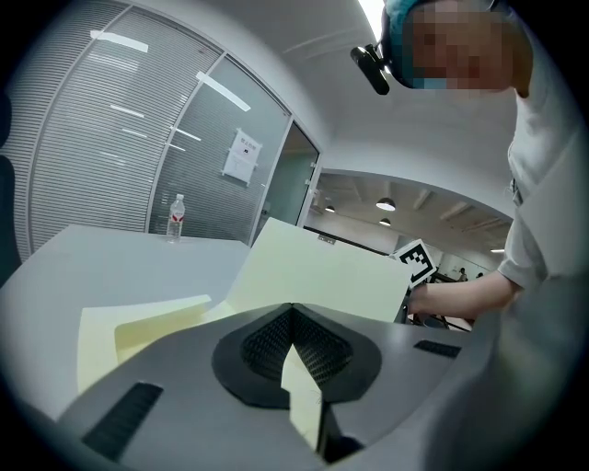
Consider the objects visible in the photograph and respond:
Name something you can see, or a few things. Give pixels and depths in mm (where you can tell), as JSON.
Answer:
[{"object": "water bottle", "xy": [173, 218]}, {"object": "lid", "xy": [322, 275], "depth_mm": 235}]

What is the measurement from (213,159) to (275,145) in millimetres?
766

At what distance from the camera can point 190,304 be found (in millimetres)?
215

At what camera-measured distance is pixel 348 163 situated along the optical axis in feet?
6.76

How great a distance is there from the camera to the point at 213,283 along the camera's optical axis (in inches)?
15.15

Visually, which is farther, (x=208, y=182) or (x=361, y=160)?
(x=361, y=160)

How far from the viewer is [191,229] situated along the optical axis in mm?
1076

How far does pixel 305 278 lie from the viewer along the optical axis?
24.7 centimetres

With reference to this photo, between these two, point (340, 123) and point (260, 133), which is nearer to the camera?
point (260, 133)

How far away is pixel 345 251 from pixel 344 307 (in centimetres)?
9.4

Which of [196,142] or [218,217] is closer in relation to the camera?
[196,142]

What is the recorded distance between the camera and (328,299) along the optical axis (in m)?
0.22

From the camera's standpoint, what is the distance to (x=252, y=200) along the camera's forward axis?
1481mm

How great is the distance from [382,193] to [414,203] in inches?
45.33

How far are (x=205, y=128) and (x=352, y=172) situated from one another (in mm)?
2099

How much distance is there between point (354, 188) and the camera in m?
3.97

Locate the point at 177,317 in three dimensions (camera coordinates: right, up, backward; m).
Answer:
(-0.211, -0.148, -0.187)

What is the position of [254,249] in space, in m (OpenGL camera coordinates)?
(-0.091, -0.031, -0.319)
